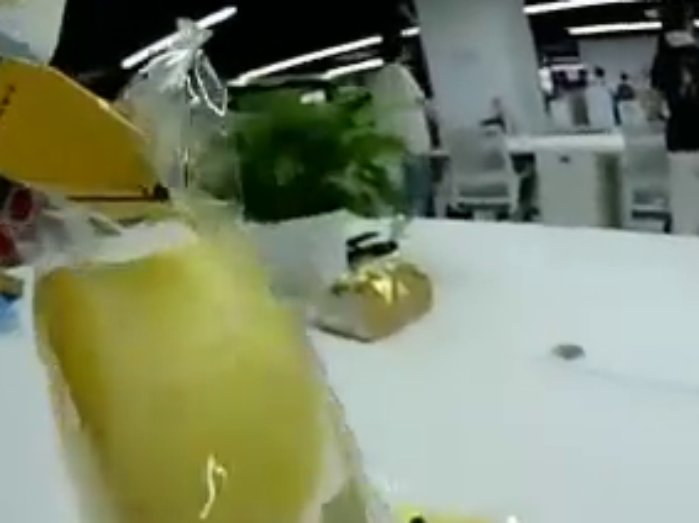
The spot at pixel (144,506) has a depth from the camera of 8 cm.
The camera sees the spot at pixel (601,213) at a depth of 292 cm.
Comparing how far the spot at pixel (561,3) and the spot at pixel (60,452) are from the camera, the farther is the spot at pixel (561,3).
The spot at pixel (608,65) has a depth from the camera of 491 cm.
